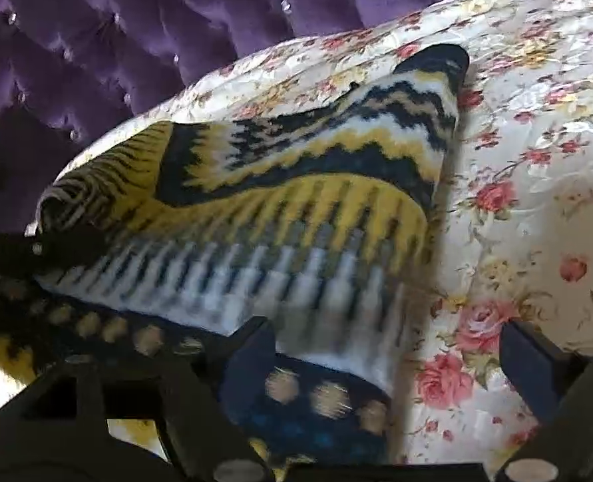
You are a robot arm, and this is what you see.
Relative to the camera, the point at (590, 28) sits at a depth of 28.4 cm.
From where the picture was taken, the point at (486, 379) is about 17.1 cm away.
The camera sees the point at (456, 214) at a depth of 23.8 cm.
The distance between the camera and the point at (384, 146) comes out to 21.8 cm.
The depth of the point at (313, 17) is 53.7 cm.
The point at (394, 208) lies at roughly 19.9 cm from the camera.
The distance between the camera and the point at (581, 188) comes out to 20.5 cm.
